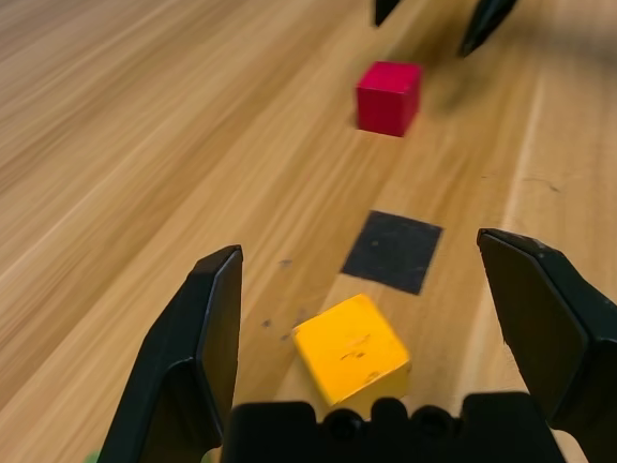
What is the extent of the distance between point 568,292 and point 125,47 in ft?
1.745

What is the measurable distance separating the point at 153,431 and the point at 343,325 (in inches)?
5.12

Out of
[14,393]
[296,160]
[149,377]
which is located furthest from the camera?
[296,160]

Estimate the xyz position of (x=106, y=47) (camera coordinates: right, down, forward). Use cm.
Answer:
(-23.6, -21.5, 49.4)

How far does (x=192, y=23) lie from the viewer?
19.86 inches

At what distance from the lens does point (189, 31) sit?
0.492 meters

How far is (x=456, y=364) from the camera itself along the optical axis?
20.9cm

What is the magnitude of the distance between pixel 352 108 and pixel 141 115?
201 mm

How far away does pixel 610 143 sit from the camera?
0.955 feet

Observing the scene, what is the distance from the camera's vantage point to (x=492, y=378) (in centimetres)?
20.2

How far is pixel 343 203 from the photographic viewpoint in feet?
0.974

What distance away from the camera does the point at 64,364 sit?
0.242 meters

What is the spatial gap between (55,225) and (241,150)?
6.11 inches

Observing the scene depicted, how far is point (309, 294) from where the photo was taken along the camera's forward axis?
0.251m

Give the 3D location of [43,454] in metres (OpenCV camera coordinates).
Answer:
(-0.132, 0.112, 0.209)

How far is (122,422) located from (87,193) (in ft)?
1.060

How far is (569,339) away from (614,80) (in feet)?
1.137

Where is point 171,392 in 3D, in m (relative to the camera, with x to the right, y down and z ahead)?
(-0.024, 0.029, 0.075)

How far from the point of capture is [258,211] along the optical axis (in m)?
0.303

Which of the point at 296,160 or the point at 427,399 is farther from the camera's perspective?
the point at 296,160

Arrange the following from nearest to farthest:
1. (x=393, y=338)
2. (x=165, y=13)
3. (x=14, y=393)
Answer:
(x=393, y=338) → (x=14, y=393) → (x=165, y=13)

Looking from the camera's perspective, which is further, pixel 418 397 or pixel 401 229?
pixel 401 229

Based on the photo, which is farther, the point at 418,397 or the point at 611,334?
the point at 418,397
